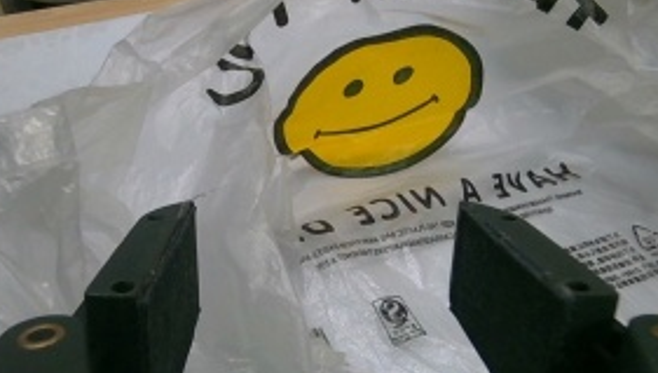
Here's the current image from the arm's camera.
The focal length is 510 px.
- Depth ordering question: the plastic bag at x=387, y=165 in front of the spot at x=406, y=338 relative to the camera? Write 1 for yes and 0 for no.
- 0
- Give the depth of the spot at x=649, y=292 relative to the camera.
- 251 mm
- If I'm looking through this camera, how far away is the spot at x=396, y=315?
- 220 mm
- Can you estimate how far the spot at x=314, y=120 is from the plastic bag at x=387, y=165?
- 51 mm
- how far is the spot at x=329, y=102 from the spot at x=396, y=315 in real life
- 115 mm
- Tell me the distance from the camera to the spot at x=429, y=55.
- 271 mm
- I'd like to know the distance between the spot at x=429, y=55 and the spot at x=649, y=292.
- 154 mm
